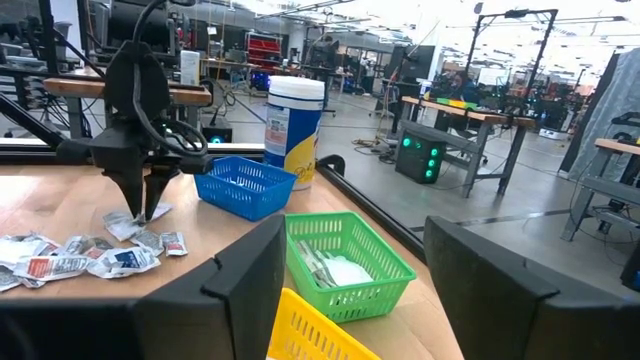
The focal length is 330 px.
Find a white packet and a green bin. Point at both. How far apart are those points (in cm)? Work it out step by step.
White packet: at (172, 239), depth ≈ 44.4 cm
Green bin: at (336, 233), depth ≈ 45.4 cm
Offset across the image ≈ 22.6 cm
Depth offset = 45.4 − 44.4 = 1.0 cm
Distance = √(offset across the image² + depth offset²) = √(22.6² + 1.0²) = 22.6 cm
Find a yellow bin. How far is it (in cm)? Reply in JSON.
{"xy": [307, 338], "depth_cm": 26.7}
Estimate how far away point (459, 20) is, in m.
4.077
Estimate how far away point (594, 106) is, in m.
3.294
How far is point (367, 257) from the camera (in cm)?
41.9
